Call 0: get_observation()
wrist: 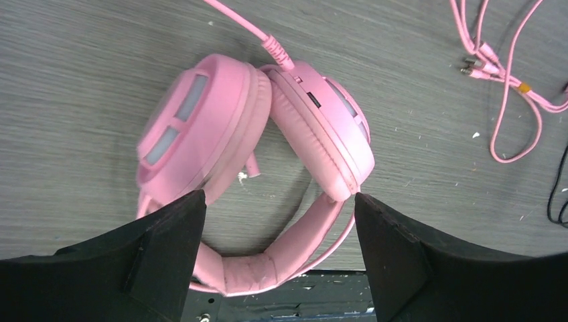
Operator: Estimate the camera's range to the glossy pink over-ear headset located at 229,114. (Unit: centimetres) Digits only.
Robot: 15.5
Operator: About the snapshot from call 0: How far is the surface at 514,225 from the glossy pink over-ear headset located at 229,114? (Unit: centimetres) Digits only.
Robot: 47.0
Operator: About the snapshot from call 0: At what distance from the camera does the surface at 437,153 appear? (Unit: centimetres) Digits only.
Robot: 32.9
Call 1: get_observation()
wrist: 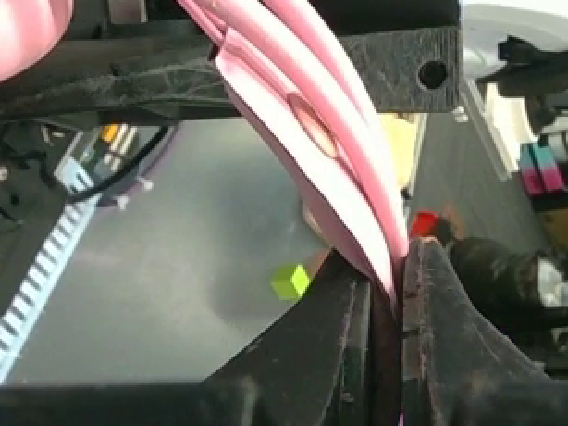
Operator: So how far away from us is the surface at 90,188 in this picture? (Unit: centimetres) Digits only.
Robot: 59.7
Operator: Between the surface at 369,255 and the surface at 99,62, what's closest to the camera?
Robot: surface at 369,255
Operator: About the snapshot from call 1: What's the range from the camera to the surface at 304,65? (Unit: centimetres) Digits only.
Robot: 11.0
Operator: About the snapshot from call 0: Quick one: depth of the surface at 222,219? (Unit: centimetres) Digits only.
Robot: 27.4
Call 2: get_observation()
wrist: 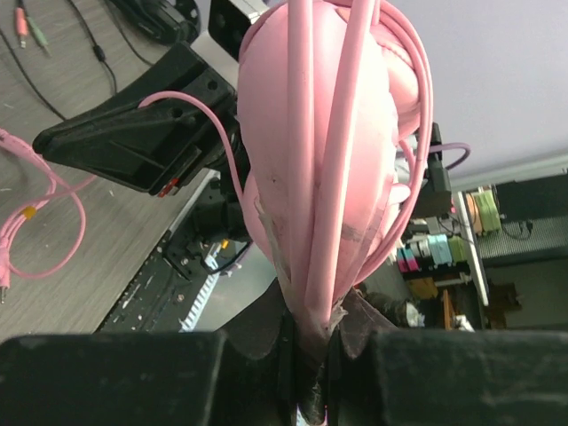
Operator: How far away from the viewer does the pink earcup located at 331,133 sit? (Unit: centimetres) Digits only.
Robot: 8.0
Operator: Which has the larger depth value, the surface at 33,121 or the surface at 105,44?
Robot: surface at 105,44
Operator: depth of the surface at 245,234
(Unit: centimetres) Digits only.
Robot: 60.0
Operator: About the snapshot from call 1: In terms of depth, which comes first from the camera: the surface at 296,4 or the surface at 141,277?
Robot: surface at 296,4
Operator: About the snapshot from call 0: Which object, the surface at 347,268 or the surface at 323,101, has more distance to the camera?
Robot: surface at 347,268
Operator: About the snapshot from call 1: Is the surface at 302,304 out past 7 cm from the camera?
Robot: yep
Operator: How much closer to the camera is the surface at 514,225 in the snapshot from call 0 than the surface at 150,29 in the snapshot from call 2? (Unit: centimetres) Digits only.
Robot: 20.8
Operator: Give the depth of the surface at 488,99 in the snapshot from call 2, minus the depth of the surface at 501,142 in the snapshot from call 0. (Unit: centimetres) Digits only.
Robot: 37.7
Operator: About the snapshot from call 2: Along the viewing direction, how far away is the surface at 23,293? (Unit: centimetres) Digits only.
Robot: 41.8
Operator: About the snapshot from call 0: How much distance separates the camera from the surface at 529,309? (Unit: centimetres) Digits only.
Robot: 4.9
